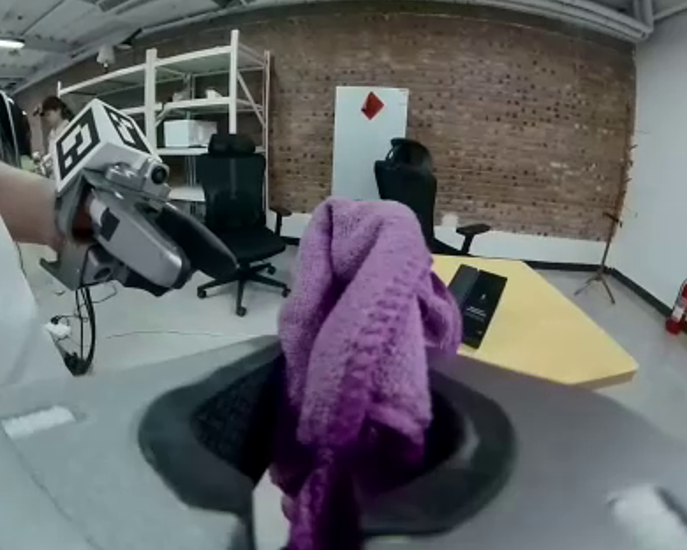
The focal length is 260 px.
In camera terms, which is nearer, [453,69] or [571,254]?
[453,69]

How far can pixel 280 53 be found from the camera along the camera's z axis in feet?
5.935

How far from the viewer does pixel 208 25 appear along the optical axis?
1712mm

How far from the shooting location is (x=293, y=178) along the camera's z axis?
2319 mm

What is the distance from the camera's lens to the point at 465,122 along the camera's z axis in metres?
1.888

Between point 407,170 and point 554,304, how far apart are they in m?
0.832

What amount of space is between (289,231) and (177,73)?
1.929 metres

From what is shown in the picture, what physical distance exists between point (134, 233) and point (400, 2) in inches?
104.41

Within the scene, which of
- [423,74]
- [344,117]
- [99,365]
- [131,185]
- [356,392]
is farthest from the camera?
[423,74]

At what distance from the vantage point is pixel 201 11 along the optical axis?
5.190 feet

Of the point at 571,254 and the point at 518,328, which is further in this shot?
the point at 571,254

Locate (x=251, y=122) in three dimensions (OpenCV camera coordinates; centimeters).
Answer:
(-85.7, -138.1, 211.2)

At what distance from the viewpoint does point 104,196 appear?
0.489 ft

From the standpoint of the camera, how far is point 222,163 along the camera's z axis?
1.541 meters

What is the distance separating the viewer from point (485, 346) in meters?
0.508

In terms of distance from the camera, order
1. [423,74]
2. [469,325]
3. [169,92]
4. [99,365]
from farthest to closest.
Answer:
[169,92] > [423,74] > [99,365] > [469,325]

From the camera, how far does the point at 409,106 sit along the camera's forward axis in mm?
1903

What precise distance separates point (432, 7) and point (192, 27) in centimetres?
235.1

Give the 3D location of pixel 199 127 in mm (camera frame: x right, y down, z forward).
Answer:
(-1197, -1176, 1810)

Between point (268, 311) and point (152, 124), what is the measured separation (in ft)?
6.076

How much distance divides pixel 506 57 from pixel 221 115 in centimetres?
264.7

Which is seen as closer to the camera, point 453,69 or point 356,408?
point 356,408

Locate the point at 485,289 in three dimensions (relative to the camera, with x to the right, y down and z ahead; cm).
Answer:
(29.5, 3.9, 53.9)
